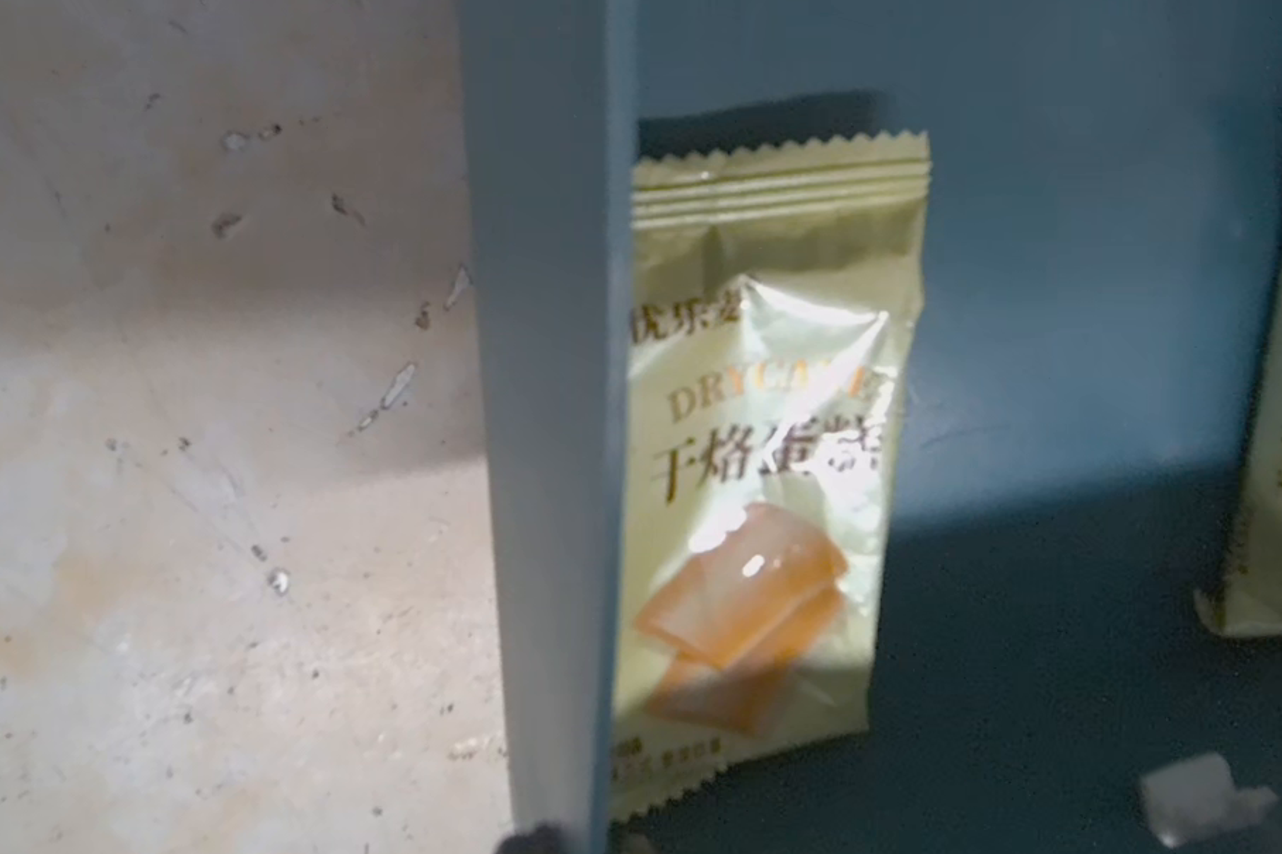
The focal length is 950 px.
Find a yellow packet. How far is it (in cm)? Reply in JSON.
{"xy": [773, 314], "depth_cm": 10.2}
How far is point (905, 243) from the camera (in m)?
0.106
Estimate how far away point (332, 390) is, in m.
0.185
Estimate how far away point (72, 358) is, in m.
0.172
